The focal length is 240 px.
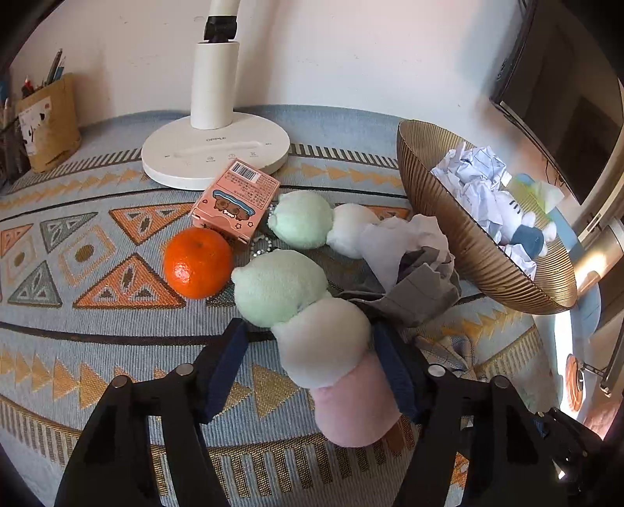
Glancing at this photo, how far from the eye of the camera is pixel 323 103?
0.947 feet

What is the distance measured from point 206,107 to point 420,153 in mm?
242

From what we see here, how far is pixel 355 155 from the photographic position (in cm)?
27.2

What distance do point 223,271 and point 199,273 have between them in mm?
13

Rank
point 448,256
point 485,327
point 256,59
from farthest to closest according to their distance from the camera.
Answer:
point 256,59 > point 485,327 > point 448,256

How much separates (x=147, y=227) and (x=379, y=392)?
0.179 metres

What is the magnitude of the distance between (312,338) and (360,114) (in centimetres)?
33.4

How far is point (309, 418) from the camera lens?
0.333 feet

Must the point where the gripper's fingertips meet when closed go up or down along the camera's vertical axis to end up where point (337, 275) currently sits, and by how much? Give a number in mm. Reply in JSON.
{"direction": "up", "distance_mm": 25}

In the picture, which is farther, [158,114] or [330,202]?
[158,114]

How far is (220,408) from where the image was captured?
71 millimetres

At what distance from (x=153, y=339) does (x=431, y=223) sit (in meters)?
0.160

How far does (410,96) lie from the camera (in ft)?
0.947

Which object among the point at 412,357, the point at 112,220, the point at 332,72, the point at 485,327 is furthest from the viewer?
the point at 332,72

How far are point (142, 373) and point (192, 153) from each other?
0.591 feet

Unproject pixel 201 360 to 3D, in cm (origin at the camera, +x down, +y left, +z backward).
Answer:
(3.7, 4.0, -7.7)

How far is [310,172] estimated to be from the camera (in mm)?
226

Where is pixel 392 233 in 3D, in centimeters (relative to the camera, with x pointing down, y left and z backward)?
(-1.3, -4.0, -11.0)

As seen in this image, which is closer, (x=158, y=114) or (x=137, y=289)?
(x=137, y=289)

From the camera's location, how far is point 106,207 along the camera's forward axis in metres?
0.145

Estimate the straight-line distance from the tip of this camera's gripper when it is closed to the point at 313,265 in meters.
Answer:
0.033

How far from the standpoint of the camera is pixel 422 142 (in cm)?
23.6

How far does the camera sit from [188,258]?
109mm

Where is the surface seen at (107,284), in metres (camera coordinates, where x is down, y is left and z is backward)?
(0.016, 0.129, -0.112)

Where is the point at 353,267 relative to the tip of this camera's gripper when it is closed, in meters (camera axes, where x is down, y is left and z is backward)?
(-0.030, -0.031, -0.035)

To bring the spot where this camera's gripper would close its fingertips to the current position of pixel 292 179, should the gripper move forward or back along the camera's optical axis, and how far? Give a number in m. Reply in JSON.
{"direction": "forward", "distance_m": 0.081}

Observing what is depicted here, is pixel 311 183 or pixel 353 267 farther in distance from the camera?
pixel 311 183
